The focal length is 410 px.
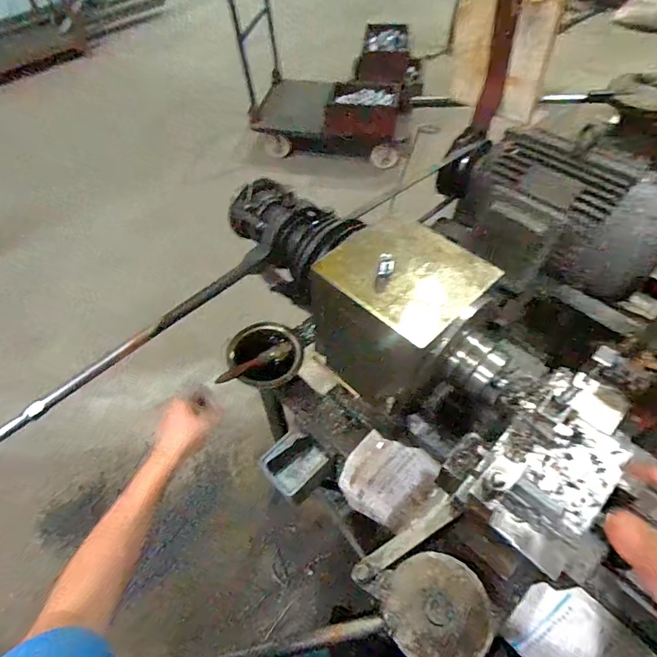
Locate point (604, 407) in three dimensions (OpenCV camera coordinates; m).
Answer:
(0.356, 0.103, 0.544)

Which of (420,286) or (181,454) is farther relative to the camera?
(181,454)

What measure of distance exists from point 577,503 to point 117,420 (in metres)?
0.613

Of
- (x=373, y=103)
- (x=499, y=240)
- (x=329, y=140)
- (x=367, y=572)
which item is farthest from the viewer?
(x=329, y=140)

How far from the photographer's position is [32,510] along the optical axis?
22.97 inches

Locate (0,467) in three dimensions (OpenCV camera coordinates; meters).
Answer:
(-0.427, 0.181, 0.515)

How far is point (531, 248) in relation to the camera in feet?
2.069

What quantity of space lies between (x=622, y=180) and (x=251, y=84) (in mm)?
2224

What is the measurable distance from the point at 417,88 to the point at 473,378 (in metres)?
2.404

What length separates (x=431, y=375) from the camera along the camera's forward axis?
59.5 centimetres

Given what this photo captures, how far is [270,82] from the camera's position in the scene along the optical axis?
242.8 centimetres

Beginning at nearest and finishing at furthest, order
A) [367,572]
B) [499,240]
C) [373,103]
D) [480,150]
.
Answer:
[367,572] → [499,240] → [480,150] → [373,103]

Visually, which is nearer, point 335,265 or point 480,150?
point 335,265

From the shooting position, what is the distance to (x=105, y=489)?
656 mm

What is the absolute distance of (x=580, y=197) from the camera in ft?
2.084

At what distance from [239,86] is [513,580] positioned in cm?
260.5

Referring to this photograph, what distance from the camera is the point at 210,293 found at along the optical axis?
0.609 meters

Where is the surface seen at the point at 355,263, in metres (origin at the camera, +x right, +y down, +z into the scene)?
(0.033, -0.081, 0.518)

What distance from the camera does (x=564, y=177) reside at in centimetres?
65.0

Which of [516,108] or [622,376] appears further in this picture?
[516,108]

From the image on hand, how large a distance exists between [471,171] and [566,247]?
0.242 meters

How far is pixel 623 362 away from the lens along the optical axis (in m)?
0.569

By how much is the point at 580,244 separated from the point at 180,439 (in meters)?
0.642
